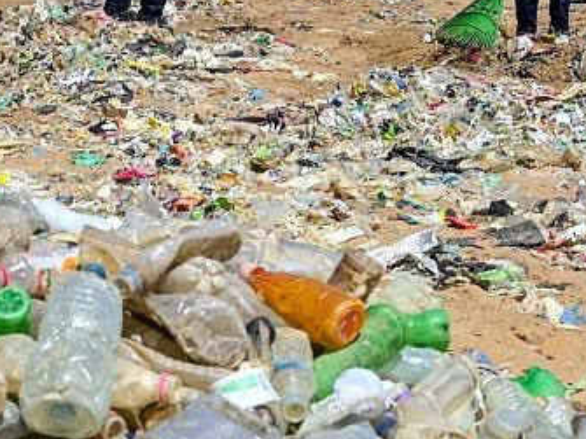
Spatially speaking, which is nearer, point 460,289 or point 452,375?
point 452,375

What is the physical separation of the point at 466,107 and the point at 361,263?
4.18 meters

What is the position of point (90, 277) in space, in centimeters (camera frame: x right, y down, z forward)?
(-56, 16, 320)

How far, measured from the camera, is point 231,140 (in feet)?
23.7

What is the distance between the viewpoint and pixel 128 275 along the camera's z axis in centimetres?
328

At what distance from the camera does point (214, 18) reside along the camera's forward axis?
460 inches

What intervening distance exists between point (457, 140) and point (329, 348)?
13.0 feet

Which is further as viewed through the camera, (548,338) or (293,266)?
(548,338)

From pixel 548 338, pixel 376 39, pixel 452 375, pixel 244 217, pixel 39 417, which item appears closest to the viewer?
pixel 39 417

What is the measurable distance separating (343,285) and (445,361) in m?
0.42

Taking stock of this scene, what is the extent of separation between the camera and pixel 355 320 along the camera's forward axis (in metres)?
3.55

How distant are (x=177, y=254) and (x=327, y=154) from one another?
3560 millimetres

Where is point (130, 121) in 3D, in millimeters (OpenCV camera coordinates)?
(-1071, -640, 7661)

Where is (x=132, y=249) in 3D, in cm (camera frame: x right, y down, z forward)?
(-48, 9, 349)

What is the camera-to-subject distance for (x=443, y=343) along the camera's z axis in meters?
3.93

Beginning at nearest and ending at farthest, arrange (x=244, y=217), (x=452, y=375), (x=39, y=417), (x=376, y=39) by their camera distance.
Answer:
(x=39, y=417) < (x=452, y=375) < (x=244, y=217) < (x=376, y=39)

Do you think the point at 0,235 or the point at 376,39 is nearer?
the point at 0,235

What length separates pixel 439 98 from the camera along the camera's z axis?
26.6ft

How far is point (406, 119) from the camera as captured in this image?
7.62m

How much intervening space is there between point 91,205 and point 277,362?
2.91 metres

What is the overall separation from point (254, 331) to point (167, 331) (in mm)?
270

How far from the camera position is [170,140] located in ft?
23.5

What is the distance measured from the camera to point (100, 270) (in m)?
3.31
